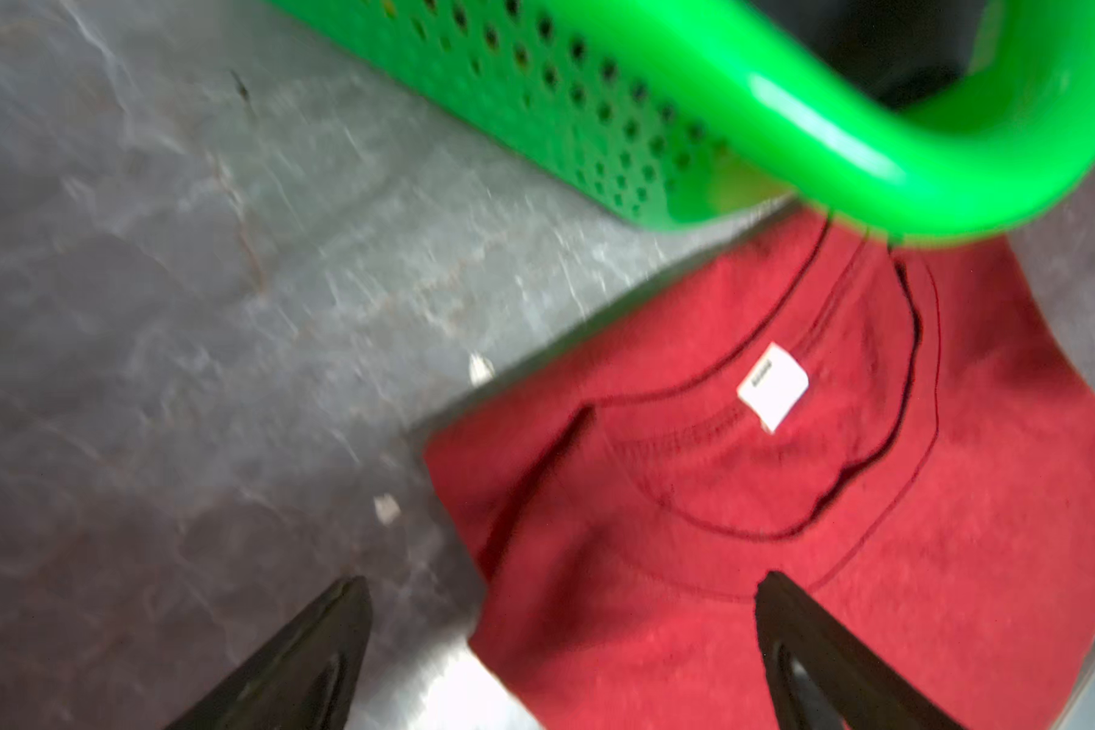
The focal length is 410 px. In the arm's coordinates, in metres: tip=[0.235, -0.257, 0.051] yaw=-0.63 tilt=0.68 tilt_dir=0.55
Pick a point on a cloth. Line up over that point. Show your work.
Cloth: at (803, 506)
Spot straight below the gripper: (530, 551)
Offset right in the image: about 0.104 m
Offset up in the image: about 0.007 m
Image right, in the arm's axes = (cos(yaw), sin(yaw)) = (cos(-0.63), sin(-0.63)) = (0.808, -0.589)
Image up, in the arm's axes = (-sin(yaw), cos(yaw)) = (0.589, 0.808)
Move = offset right * image right + offset up * image up = 0.104 * (0.808, -0.589) + 0.007 * (0.589, 0.808) = (0.088, -0.056) m
New position = tip + move = (0.235, -0.257) + (0.088, -0.056) = (0.323, -0.313) m
Distance to move = sqrt(0.088^2 + (-0.056)^2) = 0.104 m
Lined up already (within 0.02 m)? 0.104 >= 0.02, so no
